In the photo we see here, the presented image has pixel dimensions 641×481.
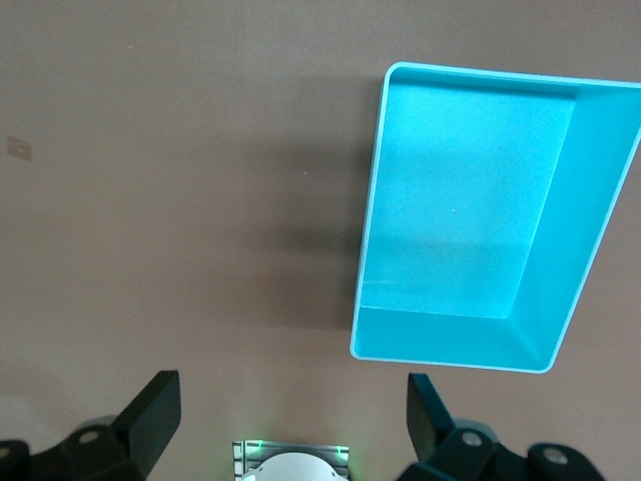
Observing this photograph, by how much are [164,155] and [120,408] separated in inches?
17.16

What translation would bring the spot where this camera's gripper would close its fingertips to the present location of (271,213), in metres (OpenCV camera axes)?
(-0.054, -0.096, 0.330)

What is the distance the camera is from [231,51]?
423 mm

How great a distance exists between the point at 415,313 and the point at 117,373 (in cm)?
46.7

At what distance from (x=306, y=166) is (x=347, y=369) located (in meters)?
0.312

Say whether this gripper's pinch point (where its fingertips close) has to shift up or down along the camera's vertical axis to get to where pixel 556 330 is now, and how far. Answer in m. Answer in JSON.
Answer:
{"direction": "down", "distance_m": 0.041}

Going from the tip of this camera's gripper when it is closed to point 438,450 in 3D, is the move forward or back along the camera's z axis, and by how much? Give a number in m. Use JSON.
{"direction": "back", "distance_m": 0.061}

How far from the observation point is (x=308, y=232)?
19.80 inches

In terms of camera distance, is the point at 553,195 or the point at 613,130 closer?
the point at 613,130

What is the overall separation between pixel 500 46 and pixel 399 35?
0.110 meters

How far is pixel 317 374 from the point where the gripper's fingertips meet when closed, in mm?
452

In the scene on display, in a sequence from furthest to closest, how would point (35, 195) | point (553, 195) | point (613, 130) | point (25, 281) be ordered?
point (25, 281) > point (35, 195) > point (553, 195) > point (613, 130)

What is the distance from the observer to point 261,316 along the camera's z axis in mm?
554

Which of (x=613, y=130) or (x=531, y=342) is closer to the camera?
(x=613, y=130)

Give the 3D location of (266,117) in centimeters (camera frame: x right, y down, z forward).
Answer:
(-6.5, -14.4, 44.9)

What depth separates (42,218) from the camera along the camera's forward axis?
0.505 meters

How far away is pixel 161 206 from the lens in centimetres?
49.4

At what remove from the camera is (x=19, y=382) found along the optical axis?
2.017ft

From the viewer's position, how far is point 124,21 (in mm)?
415

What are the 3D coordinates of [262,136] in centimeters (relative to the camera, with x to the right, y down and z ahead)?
(-7.1, -12.4, 45.7)

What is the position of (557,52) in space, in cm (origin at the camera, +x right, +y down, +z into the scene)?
(25.3, -20.5, 41.5)

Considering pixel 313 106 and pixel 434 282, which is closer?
pixel 313 106

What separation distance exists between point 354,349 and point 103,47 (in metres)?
0.441

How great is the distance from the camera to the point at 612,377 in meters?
0.581

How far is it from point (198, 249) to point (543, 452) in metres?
0.474

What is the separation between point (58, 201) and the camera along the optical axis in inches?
19.51

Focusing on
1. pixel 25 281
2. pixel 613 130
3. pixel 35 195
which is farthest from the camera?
pixel 25 281
